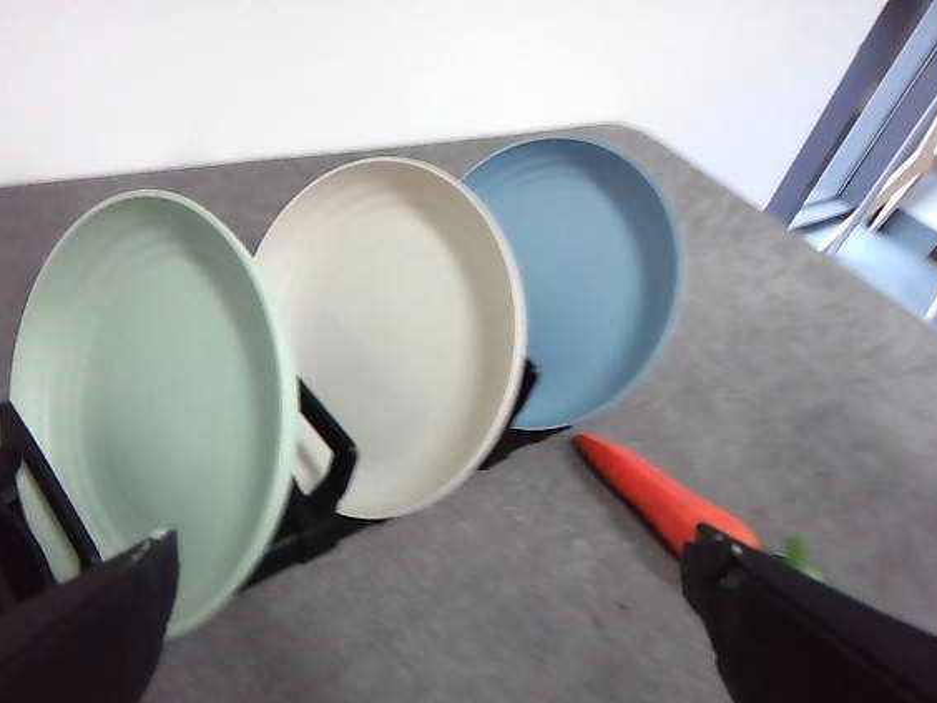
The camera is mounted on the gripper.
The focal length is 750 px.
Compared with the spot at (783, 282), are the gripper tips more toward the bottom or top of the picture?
The gripper tips are closer to the bottom edge than the spot at (783, 282).
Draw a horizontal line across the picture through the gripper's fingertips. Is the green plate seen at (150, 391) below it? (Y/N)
N.
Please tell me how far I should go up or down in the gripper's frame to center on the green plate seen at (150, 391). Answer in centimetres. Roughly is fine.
The TCP, moving up or down in gripper coordinates to center on the green plate seen at (150, 391), needs to go 6 cm down.
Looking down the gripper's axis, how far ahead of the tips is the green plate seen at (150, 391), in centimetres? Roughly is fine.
The green plate seen at (150, 391) is 24 cm ahead.
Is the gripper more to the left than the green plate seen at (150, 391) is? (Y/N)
N
